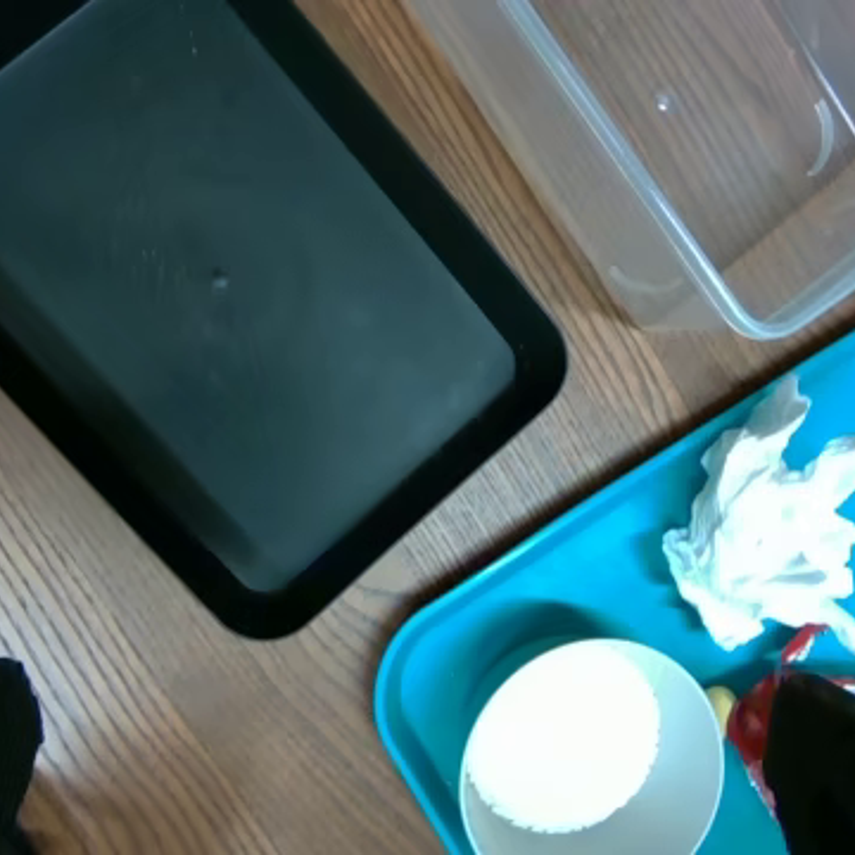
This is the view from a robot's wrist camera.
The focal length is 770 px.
The straight-line distance between the gripper tips and the black tray @ column 124, row 176 is 30.7 cm.
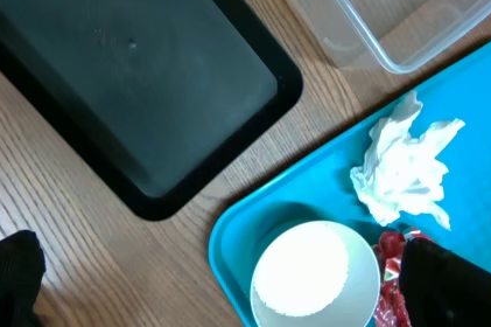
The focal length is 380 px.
The straight-line distance between the gripper tips and the black tray @ column 106, row 15 is 29.4 cm.
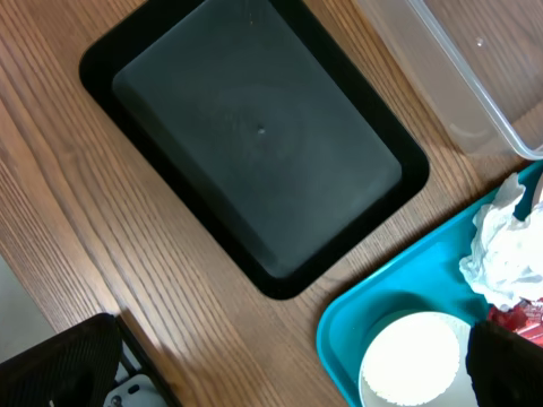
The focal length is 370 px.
The straight-line distance between the gripper tips and the black tray @ column 283, row 269 is 26.0 cm.
